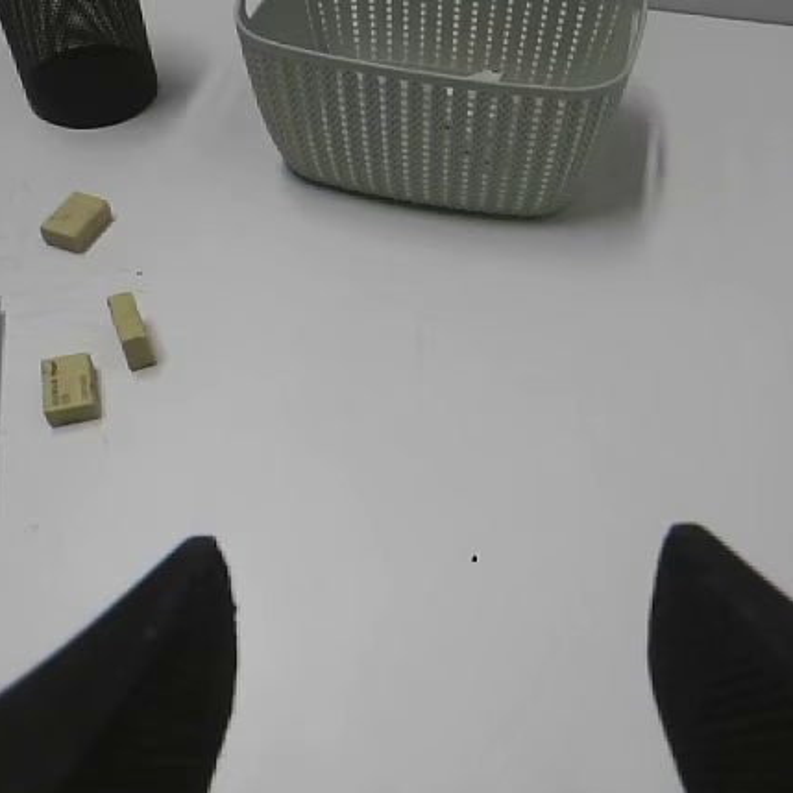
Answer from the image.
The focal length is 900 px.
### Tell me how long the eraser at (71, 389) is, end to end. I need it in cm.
3.2 centimetres

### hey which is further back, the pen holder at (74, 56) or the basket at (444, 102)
the pen holder

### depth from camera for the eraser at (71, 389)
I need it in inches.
16.0 inches

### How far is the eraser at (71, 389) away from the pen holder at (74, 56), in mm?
220 millimetres

